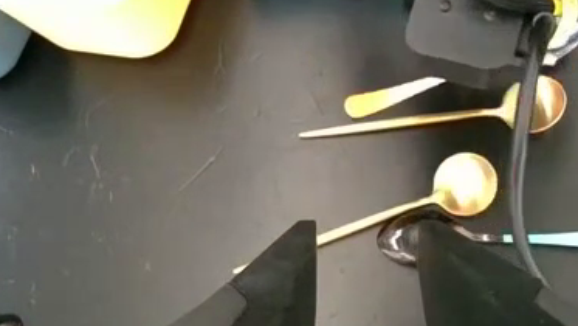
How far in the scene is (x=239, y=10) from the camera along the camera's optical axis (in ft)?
1.343

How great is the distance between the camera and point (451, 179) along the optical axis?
1.008 feet

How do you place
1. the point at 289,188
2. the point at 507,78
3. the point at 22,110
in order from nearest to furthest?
the point at 507,78
the point at 289,188
the point at 22,110

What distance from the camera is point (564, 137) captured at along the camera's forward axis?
0.313 metres

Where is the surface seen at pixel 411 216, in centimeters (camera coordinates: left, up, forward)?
(-7.8, -3.4, 31.5)

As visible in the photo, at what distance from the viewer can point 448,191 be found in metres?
0.306

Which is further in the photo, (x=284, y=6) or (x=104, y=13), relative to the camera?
(x=284, y=6)

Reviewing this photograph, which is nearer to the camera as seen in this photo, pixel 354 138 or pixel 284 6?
pixel 354 138

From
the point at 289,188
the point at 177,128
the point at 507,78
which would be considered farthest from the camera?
the point at 177,128

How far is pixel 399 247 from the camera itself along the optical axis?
1.019 feet

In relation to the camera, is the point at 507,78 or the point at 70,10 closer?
the point at 507,78

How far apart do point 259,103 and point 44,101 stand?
0.184 metres

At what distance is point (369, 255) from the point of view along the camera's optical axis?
0.316m

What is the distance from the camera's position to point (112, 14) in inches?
14.04

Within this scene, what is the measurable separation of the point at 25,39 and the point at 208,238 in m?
0.242

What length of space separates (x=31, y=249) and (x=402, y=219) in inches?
10.40

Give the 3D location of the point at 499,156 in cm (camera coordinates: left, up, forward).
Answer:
(-13.7, 0.5, 31.8)

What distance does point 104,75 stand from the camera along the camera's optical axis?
41.5 cm

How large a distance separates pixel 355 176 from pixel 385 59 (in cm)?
9.2

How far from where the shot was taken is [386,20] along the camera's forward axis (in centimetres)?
37.4

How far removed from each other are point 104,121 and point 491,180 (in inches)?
11.33

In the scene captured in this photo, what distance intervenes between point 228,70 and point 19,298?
21.9 centimetres

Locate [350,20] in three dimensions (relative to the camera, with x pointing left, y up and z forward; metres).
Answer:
(-0.048, 0.109, 0.381)
